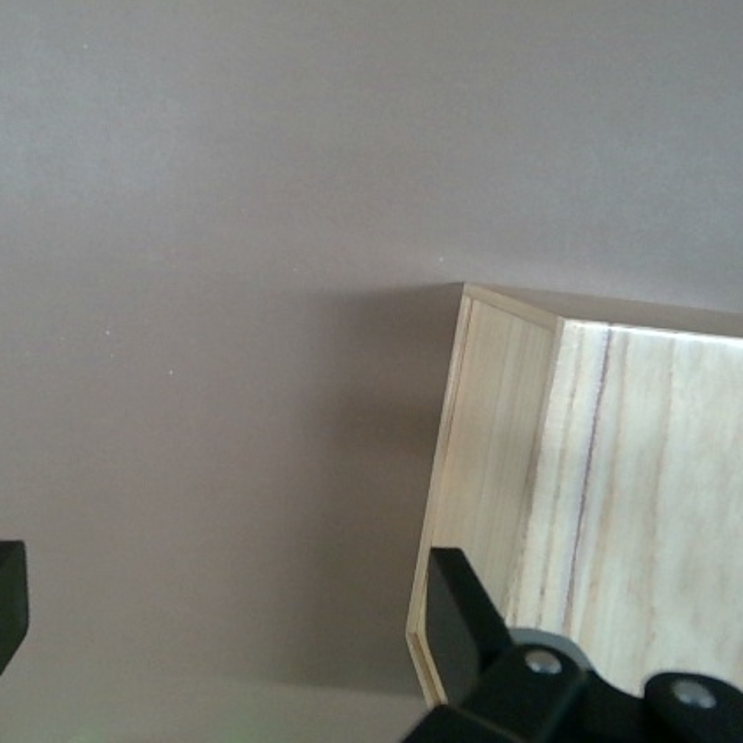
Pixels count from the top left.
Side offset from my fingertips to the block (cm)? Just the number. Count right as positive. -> +22.6
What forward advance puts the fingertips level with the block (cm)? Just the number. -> 24.1
